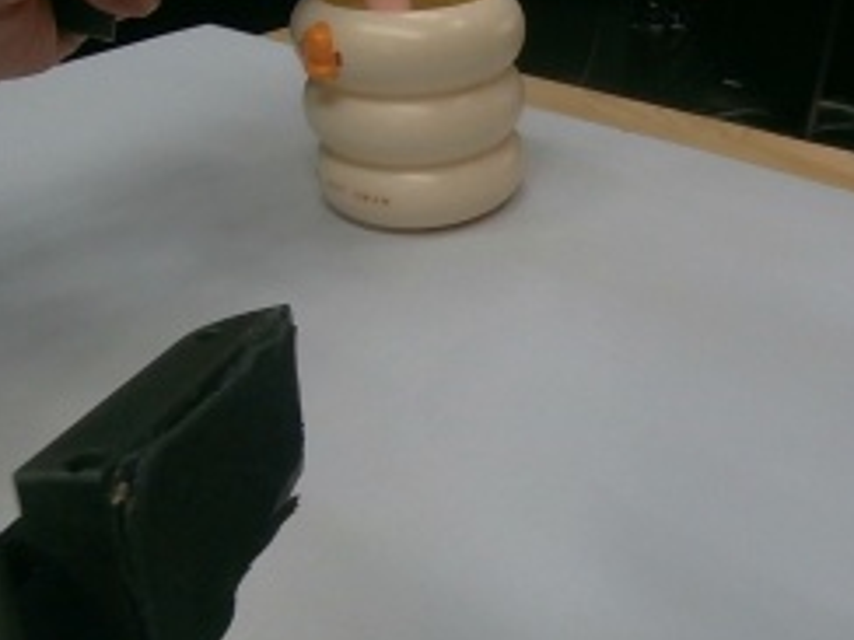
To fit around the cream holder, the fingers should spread 9.6cm.
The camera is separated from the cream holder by 31.5cm.
